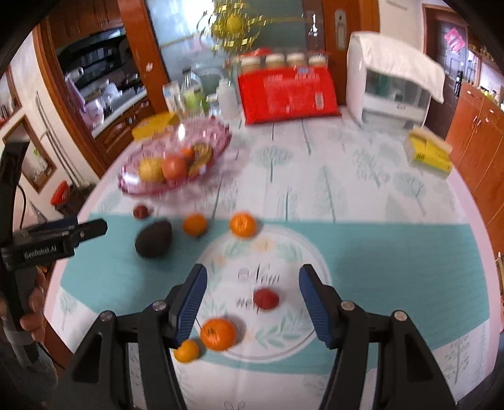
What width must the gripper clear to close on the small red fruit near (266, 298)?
Something like 3.4 cm.
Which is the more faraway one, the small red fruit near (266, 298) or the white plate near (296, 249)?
Farther: the white plate
